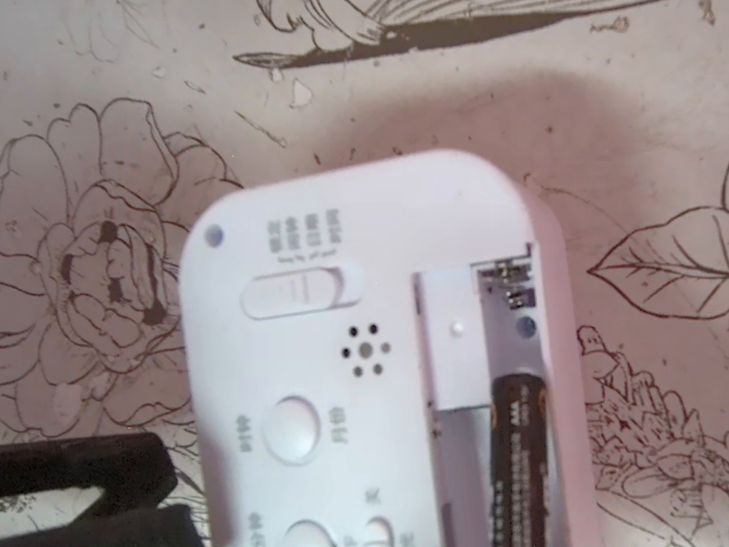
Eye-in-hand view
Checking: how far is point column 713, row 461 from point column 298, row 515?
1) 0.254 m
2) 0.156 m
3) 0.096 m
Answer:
3) 0.096 m
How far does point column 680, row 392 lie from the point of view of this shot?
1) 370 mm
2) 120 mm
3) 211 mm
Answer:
2) 120 mm
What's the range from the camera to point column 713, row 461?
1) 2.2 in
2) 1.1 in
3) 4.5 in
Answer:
3) 4.5 in
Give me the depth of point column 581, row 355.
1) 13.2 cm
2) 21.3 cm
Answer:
1) 13.2 cm
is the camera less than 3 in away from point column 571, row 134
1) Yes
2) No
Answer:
2) No
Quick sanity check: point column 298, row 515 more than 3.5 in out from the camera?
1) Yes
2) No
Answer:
1) Yes
